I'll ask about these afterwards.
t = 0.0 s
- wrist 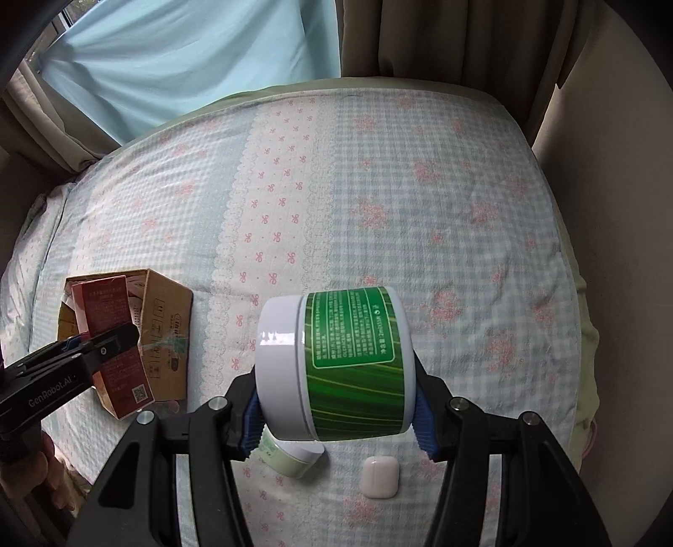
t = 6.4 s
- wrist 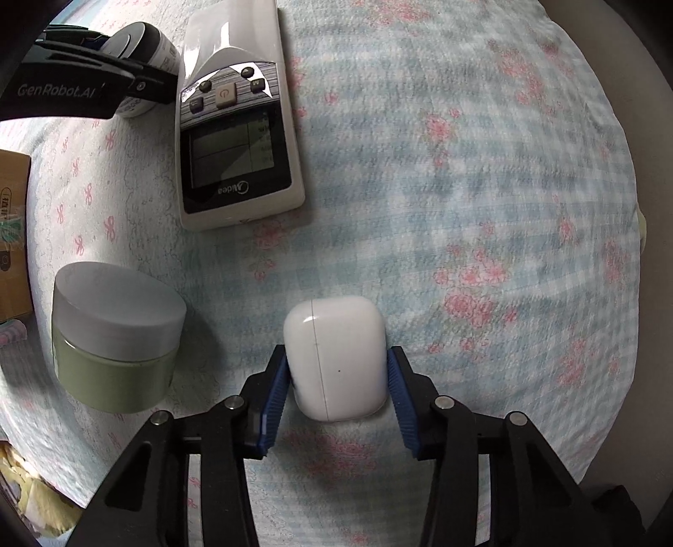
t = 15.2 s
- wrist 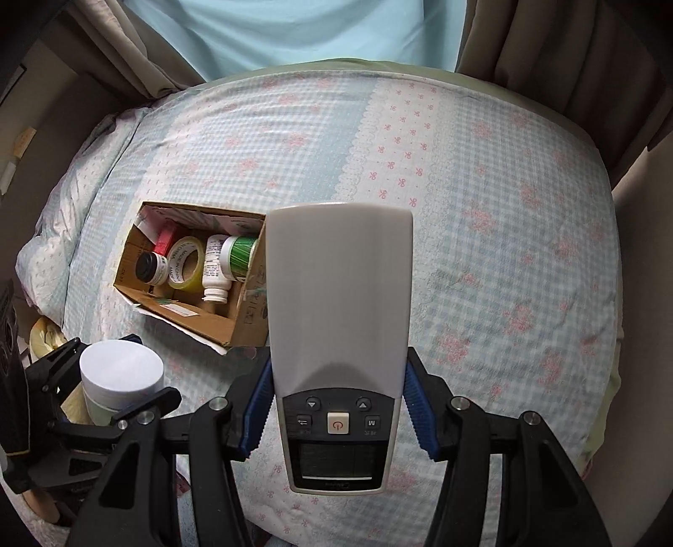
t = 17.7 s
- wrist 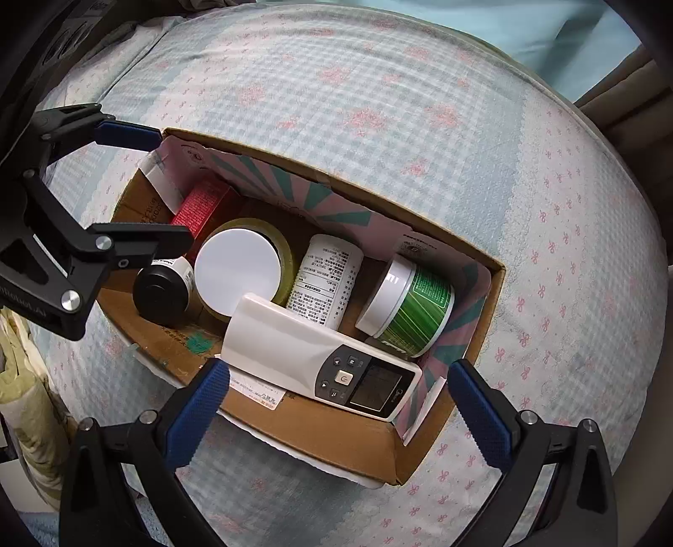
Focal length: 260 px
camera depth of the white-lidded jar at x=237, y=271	0.19 meters
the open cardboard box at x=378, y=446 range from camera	0.17 meters
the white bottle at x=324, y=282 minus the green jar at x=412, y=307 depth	0.03 meters
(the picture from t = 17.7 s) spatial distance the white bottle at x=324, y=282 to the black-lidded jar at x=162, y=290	0.13 meters
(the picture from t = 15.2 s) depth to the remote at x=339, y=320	0.10 meters
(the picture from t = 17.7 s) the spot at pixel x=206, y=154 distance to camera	0.19 meters
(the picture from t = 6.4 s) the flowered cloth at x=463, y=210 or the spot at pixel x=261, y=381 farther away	the flowered cloth at x=463, y=210
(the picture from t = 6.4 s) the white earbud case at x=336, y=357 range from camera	0.10 meters
